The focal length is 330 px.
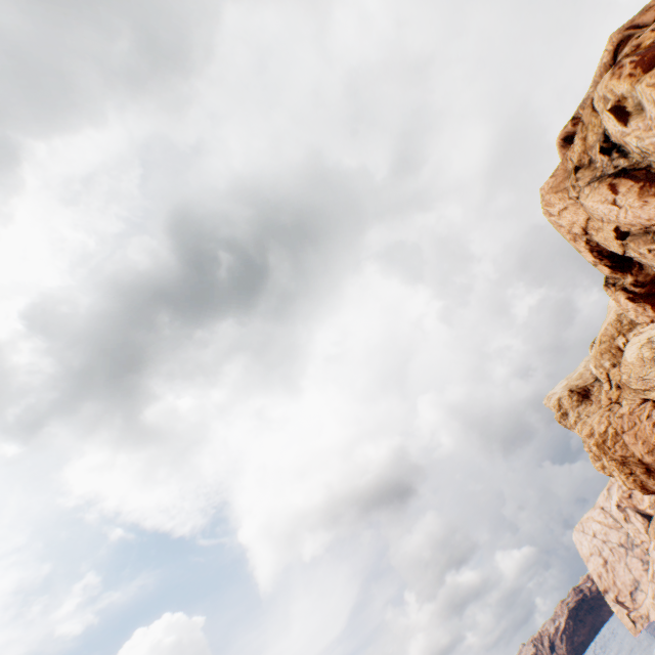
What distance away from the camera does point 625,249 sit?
1689cm

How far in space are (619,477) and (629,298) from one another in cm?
5628

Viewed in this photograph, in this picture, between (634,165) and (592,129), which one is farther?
(592,129)

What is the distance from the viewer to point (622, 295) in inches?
753

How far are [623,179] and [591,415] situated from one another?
64288mm

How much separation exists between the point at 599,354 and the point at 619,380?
17.3 ft

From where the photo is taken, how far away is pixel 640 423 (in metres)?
49.8

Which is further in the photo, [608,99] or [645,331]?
[645,331]

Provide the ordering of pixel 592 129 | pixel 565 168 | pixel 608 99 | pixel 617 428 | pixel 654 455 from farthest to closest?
pixel 617 428 → pixel 654 455 → pixel 565 168 → pixel 592 129 → pixel 608 99

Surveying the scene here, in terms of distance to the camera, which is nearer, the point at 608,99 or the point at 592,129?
the point at 608,99

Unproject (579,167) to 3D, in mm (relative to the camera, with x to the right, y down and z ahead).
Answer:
(13842, -8788, 17969)

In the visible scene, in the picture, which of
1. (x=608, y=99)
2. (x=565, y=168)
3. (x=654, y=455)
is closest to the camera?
(x=608, y=99)

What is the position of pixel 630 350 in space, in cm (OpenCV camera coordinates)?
(5082, 386, 5484)

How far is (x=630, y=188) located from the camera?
13578 mm

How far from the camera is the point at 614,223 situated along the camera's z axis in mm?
14602

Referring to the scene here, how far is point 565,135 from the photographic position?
71.8 ft

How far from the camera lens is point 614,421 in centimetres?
5362

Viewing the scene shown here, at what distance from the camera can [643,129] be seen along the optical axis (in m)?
13.2

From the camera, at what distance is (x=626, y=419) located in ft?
170

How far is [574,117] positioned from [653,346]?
48.7m

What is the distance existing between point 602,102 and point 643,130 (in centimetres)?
309

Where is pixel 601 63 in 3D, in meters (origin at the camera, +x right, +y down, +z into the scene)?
(16.55, -15.93, 19.80)

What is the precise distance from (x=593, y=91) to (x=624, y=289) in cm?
1259
